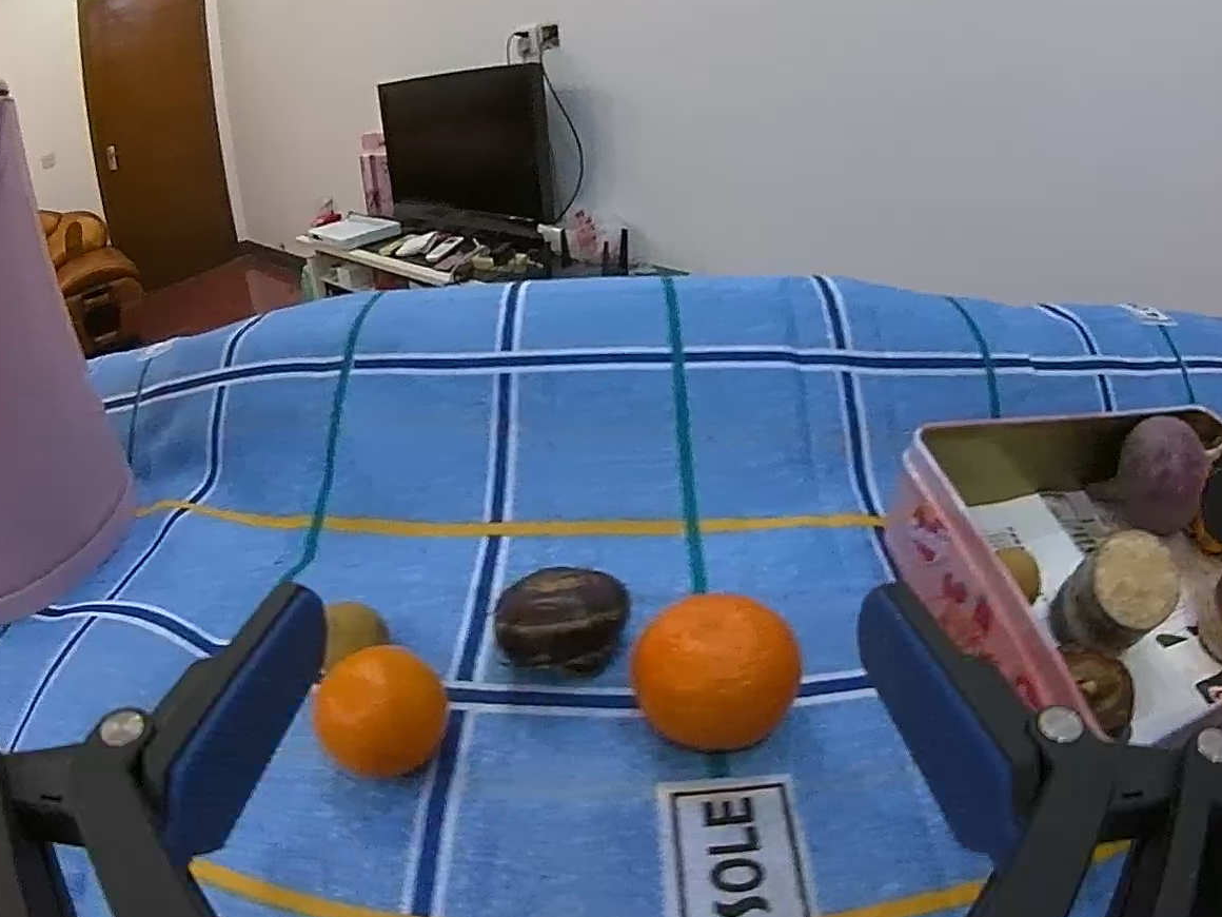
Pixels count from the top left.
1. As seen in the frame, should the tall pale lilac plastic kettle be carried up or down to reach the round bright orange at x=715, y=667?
Down
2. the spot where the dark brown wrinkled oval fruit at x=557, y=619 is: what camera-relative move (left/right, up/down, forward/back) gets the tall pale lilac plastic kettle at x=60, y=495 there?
8.9 inches to the right, 0.8 inches down, 1.3 inches back
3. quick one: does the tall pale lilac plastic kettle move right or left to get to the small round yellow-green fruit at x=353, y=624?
Right
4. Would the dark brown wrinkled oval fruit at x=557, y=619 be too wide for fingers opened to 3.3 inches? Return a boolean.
False
